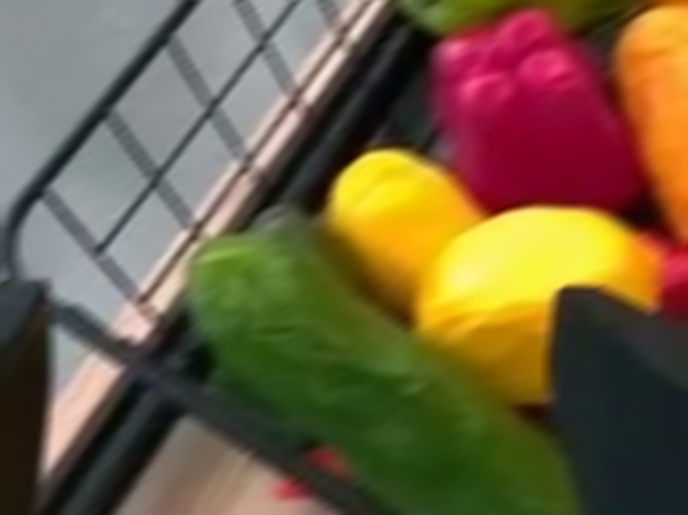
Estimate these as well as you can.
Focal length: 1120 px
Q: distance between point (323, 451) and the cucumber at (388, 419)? approximately 42mm
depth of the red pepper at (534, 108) approximately 351mm
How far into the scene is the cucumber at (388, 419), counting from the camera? approximately 297mm
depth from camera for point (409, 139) approximately 424mm
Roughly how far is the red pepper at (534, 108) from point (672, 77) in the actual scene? approximately 44mm
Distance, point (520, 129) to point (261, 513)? approximately 149mm
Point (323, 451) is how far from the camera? approximately 332mm
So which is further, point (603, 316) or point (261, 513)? point (261, 513)
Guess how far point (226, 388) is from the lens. approximately 318mm
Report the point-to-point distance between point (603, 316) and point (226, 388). approximately 226mm
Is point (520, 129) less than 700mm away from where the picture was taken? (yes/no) yes
